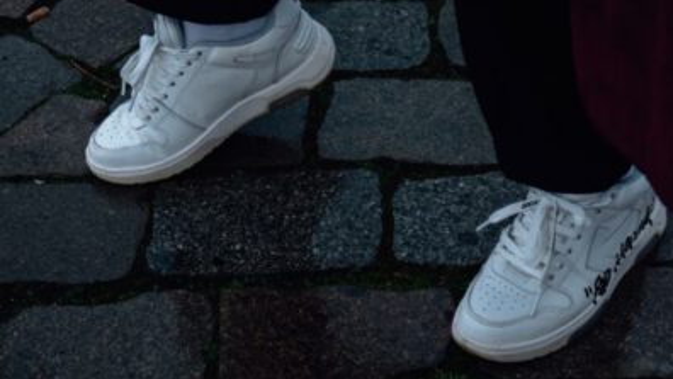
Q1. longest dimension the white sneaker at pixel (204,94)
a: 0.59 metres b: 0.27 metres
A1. b

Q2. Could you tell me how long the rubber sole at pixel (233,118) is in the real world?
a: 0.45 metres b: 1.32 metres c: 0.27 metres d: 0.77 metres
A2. c

